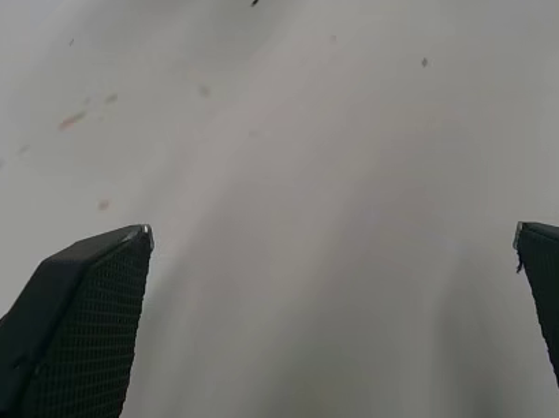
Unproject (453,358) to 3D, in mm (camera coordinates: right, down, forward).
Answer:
(41, 35, 127)

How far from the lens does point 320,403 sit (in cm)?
12.5

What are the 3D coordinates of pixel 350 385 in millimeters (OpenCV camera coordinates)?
(17, 42, 127)

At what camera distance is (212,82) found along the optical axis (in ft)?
0.59

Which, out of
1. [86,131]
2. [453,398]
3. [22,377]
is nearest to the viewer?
[22,377]

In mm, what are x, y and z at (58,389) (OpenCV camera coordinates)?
(-26, 21, 64)

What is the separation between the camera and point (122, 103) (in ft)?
0.58

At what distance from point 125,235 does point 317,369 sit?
60mm

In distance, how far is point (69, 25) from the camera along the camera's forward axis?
199mm

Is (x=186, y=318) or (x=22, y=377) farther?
(x=186, y=318)

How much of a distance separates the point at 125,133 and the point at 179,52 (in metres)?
0.04

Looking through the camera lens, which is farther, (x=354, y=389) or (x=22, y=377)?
(x=354, y=389)

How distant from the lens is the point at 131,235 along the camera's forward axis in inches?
3.82

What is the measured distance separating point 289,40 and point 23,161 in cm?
9.6

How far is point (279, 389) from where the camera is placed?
0.417 feet

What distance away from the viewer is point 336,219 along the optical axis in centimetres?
15.0

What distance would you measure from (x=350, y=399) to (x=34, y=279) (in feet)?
0.26

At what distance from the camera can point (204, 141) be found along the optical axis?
16.7 cm

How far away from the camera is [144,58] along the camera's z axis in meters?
0.19

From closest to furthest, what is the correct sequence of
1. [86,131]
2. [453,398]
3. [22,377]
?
[22,377], [453,398], [86,131]

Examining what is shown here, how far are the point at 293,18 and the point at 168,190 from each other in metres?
0.08

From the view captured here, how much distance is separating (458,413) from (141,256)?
0.256 feet
